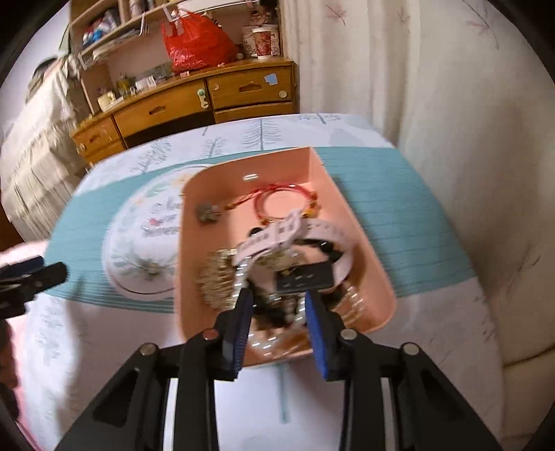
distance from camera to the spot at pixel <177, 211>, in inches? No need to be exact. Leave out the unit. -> 9
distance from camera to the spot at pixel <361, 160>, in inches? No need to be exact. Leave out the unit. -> 10
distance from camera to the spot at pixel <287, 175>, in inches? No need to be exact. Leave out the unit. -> 9
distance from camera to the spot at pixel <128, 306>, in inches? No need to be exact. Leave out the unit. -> 6
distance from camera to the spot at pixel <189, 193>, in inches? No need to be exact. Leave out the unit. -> 7
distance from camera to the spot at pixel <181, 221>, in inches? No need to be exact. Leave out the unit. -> 6
